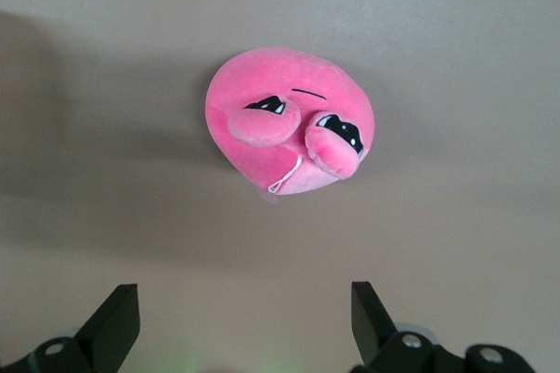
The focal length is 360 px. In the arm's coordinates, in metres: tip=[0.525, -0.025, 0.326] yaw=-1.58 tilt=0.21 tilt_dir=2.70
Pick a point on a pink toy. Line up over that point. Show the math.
Pink toy: at (290, 122)
Spot straight below the gripper: (272, 160)
Gap right in the picture ~ 0.018 m
Gap up in the picture ~ 0.046 m
Picture right, in the arm's axes = (cos(yaw), sin(yaw)) = (cos(-1.58), sin(-1.58)) = (-0.009, -1.000)
Picture up, in the arm's axes = (-sin(yaw), cos(yaw)) = (1.000, -0.009)
Move = gap right * picture right + gap up * picture up = 0.018 * (-0.009, -1.000) + 0.046 * (1.000, -0.009) = (0.046, -0.018) m
New position = tip + move = (0.525, -0.025) + (0.046, -0.018) = (0.571, -0.043) m
Length of the move = sqrt(0.046**2 + (-0.018)**2) = 0.049 m
Lined up already (within 0.02 m)? 0.049 >= 0.02, so no
